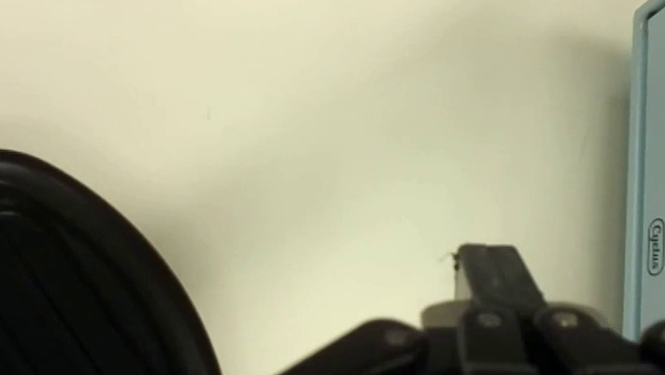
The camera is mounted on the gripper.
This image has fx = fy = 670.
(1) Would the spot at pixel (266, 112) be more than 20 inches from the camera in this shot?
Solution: no
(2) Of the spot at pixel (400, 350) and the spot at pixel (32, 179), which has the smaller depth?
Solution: the spot at pixel (400, 350)
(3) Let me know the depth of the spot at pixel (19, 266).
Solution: 10.1 inches
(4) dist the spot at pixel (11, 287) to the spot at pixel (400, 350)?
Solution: 7.5 inches
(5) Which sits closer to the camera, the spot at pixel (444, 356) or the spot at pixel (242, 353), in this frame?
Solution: the spot at pixel (444, 356)
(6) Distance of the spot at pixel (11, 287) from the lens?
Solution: 10.0 inches
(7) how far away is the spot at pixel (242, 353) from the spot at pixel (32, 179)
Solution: 4.0 inches
